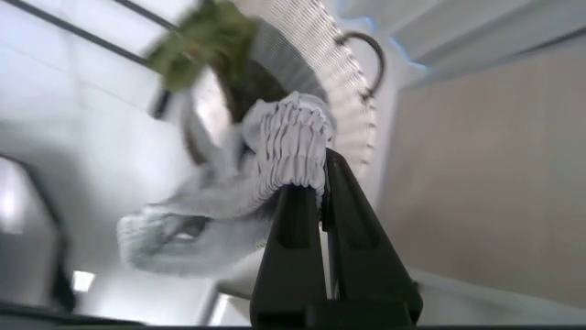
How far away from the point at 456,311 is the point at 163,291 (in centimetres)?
95.2

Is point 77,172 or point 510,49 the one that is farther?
point 510,49

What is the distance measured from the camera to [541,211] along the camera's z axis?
799 mm

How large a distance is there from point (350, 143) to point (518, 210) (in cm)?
57.4

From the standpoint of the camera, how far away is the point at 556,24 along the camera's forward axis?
40.24 inches

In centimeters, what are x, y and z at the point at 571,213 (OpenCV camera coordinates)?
(72.8, 12.5, 74.9)

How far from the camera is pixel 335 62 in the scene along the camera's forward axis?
0.67m

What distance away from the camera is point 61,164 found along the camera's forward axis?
2.455ft

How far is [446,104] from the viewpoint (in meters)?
1.17

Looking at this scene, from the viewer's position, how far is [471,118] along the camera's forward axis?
106.0cm

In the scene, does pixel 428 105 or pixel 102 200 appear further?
pixel 428 105

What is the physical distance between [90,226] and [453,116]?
1.25 m

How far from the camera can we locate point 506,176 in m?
0.90

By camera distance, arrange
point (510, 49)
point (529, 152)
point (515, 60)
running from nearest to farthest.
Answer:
point (529, 152) < point (515, 60) < point (510, 49)

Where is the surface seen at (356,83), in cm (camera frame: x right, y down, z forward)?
(14.8, -17.8, 65.1)

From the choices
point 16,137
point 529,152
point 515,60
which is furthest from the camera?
point 515,60

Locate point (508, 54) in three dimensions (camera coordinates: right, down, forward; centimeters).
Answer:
(83.8, -42.0, 111.4)

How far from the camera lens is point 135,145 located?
2.740 ft

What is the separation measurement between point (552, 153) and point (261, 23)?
34.72 inches

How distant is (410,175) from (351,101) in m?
0.63

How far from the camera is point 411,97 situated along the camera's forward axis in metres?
1.32

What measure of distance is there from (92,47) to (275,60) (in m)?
0.50

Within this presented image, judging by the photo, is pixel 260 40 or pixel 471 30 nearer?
pixel 260 40
